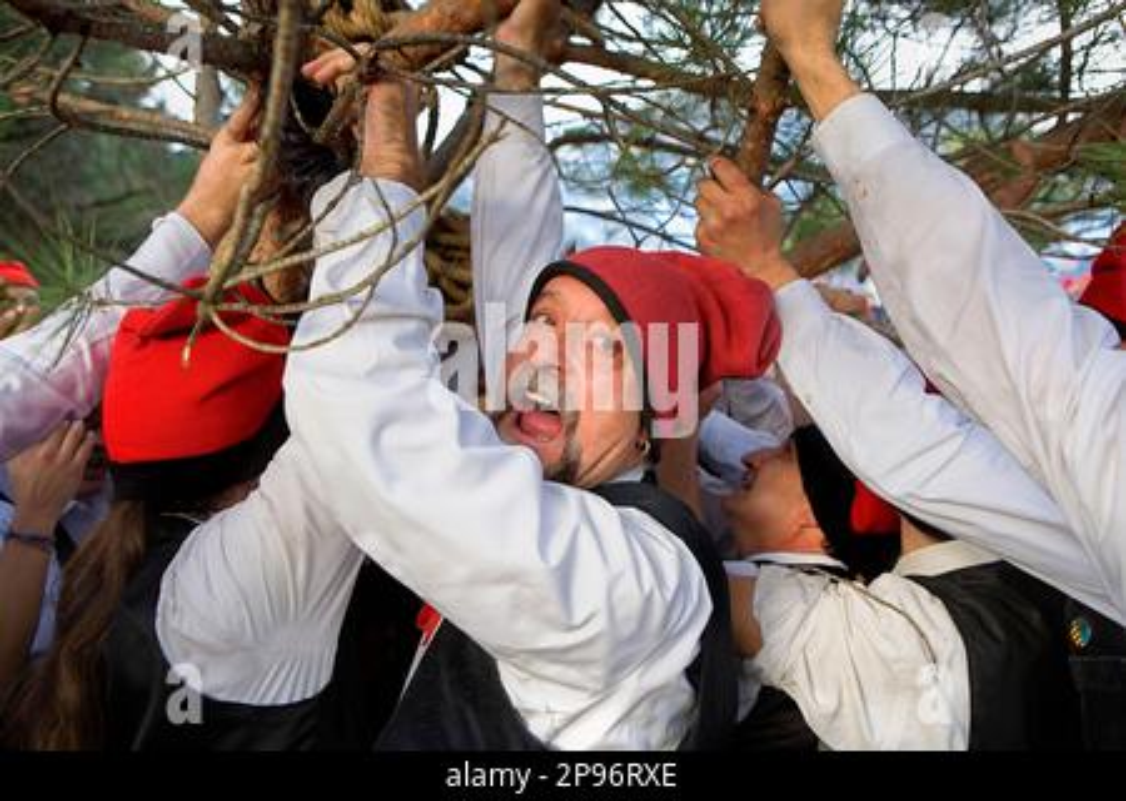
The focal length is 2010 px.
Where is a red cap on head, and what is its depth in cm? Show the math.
Location: (679, 304)
Opposite edges: (554, 264), (776, 351)
Apparent size = sqrt((776 - 554)^2 + (351 - 264)^2) = 238 px
Actual size ≈ 24.3 cm
Depth = focal length * actual size / apparent size = 2010 * 24.3 / 238 = 205.2 cm
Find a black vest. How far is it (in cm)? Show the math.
Location: (484, 702)
Opposite edges: (381, 737), (726, 599)
Apparent size = sqrt((726 - 381)^2 + (737 - 599)^2) = 372 px
Actual size ≈ 35.1 cm
Depth = focal length * actual size / apparent size = 2010 * 35.1 / 372 = 189.7 cm
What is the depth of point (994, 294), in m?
1.837
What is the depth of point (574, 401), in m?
1.991
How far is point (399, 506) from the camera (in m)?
1.778
